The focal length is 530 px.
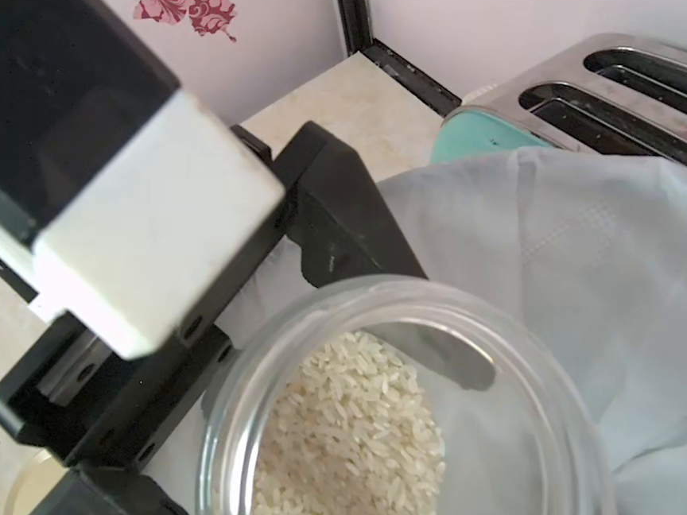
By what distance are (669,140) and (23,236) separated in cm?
37.4

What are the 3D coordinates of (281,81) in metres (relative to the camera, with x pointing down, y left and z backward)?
(-0.246, 0.098, -0.793)

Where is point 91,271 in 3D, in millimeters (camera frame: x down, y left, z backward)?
(2, 32, -65)

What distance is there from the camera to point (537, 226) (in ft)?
0.80

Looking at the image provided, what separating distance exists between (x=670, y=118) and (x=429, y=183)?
0.21 meters

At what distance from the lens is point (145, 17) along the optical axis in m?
0.64

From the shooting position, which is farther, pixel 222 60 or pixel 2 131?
pixel 222 60

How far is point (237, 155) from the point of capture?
0.07m

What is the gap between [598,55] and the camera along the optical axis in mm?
415

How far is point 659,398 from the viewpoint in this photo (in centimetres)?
25.4

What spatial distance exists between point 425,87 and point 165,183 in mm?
672

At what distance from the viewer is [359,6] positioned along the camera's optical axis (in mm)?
747

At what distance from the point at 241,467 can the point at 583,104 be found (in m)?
0.35

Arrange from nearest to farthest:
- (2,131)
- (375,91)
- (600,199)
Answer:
(2,131) < (600,199) < (375,91)

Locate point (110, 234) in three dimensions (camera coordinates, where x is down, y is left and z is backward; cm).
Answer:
(-0.3, 3.0, -6.6)

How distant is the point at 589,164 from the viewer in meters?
0.23

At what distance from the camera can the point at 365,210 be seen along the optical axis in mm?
160

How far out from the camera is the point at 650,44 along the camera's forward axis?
41.3 cm

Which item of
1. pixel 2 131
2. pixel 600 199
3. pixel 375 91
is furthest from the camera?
pixel 375 91

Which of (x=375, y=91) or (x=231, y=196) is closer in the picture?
(x=231, y=196)

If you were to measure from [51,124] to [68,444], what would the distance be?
0.10m

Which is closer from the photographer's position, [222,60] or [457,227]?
[457,227]

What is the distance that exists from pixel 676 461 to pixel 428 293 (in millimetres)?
214
